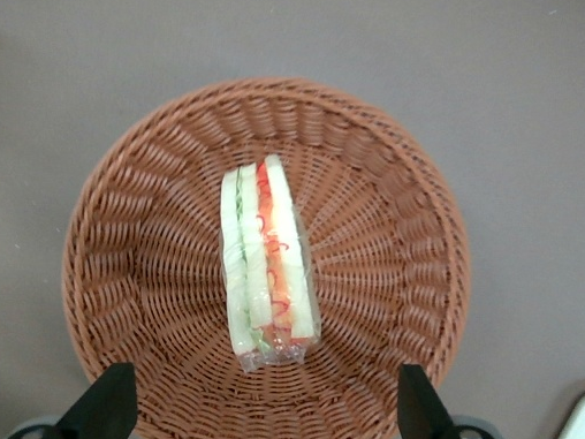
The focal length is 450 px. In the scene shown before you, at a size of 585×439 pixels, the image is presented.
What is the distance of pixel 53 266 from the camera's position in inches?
14.63

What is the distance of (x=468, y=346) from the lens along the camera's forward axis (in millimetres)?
379

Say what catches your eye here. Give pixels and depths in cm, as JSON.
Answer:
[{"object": "sandwich", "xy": [266, 262], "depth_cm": 26.1}, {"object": "basket", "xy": [393, 211], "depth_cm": 35.9}]

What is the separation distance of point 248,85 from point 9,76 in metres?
0.204

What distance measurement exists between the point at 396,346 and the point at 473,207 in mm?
133

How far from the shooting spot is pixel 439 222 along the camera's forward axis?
1.047ft

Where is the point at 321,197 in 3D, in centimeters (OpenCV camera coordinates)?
(2.3, -1.7, 35.4)

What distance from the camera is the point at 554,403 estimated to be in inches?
15.06

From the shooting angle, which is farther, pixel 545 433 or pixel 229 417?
pixel 545 433

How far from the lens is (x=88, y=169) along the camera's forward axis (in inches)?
14.51

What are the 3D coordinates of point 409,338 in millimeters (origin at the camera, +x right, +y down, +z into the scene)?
(92, 93, 346)

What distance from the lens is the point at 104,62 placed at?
365 mm

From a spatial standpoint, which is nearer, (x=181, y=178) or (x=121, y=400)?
(x=121, y=400)

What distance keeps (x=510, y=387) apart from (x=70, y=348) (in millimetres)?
379

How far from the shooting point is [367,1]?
36.6 cm

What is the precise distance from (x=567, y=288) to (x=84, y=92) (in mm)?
438

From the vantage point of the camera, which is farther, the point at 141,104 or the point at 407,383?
the point at 141,104

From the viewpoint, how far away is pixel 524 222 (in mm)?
375
